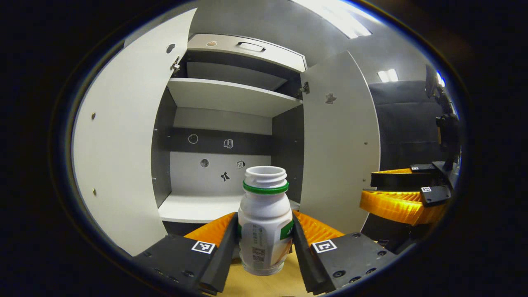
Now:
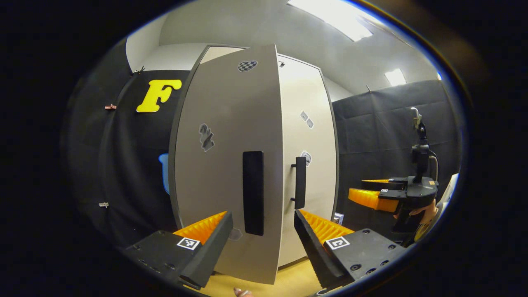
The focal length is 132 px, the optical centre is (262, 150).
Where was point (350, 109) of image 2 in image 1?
hidden
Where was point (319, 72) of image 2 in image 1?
[302, 60]
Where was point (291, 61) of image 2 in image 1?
[274, 47]
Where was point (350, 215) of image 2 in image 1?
hidden
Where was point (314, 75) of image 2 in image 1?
[296, 60]
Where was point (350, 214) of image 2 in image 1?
hidden
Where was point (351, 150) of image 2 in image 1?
hidden
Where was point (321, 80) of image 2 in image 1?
[302, 65]
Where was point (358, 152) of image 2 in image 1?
hidden
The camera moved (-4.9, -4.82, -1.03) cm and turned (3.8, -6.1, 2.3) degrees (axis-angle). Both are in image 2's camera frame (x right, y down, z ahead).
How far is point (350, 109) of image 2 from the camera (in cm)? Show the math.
Same point in image 1: hidden, so can't triangulate
Estimated depth ~ 99.2 cm
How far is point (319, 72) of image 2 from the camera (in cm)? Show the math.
Same point in image 1: (302, 60)
Lens distortion: too large to triangulate
Estimated depth ~ 46.6 cm
